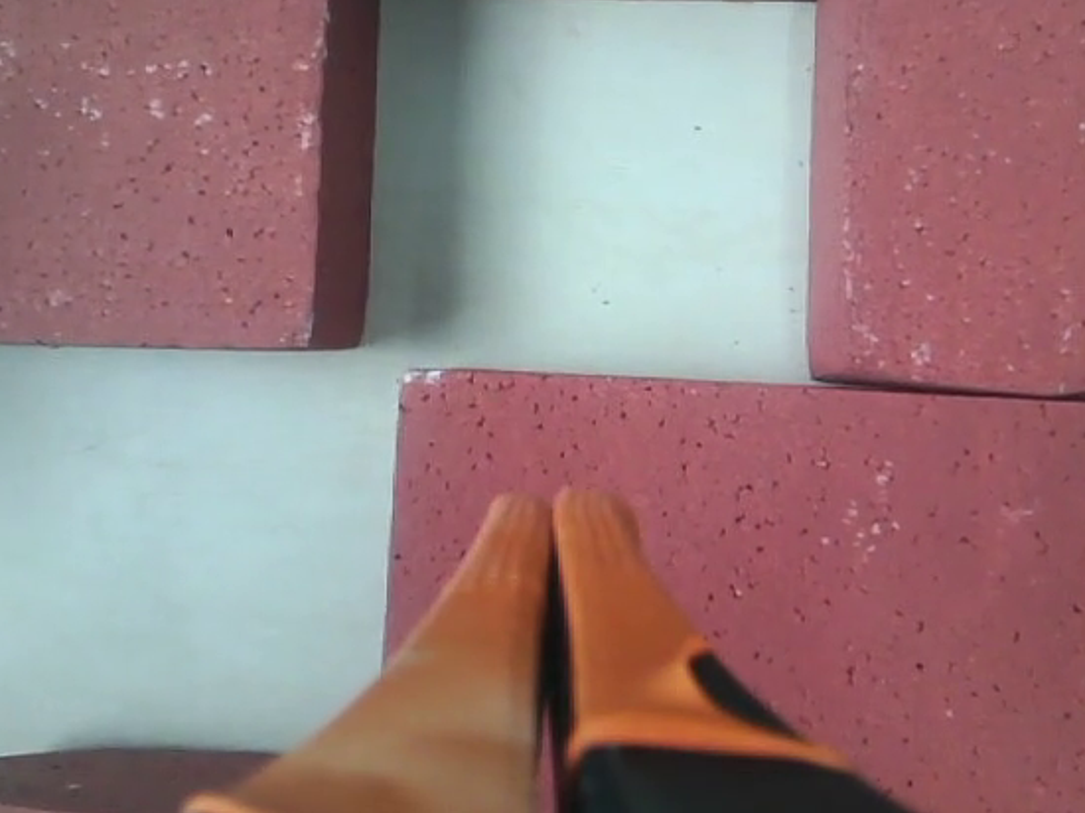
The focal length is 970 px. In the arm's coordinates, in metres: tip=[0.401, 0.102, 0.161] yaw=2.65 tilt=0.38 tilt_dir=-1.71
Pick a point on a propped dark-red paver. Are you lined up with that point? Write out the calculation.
Propped dark-red paver: at (947, 579)
Spot straight below the gripper: (619, 431)
Error right in the picture ~ 0.081 m
Error up in the picture ~ -0.033 m
Picture right, in the arm's axes = (cos(yaw), sin(yaw)) = (cos(2.65), sin(2.65)) = (-0.882, 0.472)
Picture up, in the arm's axes = (-sin(yaw), cos(yaw)) = (-0.472, -0.882)
Move = error right * picture right + error up * picture up = 0.081 * (-0.882, 0.472) + (-0.033) * (-0.472, -0.882) = (-0.056, 0.067) m
New position = tip + move = (0.401, 0.102) + (-0.056, 0.067) = (0.345, 0.169) m
Distance to move = sqrt((-0.056)**2 + 0.067**2) = 0.087 m
Lined up (within 0.02 m)? 0.087 >= 0.02, so no
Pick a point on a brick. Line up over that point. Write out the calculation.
Brick: at (144, 81)
Spot straight below the gripper: (619, 431)
Error right in the picture ~ -0.134 m
Error up in the picture ~ 0.092 m
Picture right, in the arm's axes = (cos(yaw), sin(yaw)) = (cos(2.65), sin(2.65)) = (-0.882, 0.472)
Picture up, in the arm's axes = (-sin(yaw), cos(yaw)) = (-0.472, -0.882)
Move = error right * picture right + error up * picture up = -0.134 * (-0.882, 0.472) + 0.092 * (-0.472, -0.882) = (0.075, -0.144) m
New position = tip + move = (0.401, 0.102) + (0.075, -0.144) = (0.476, -0.042) m
Distance to move = sqrt(0.075**2 + (-0.144)**2) = 0.162 m
Already lined up (within 0.02 m)? 0.162 >= 0.02, so no
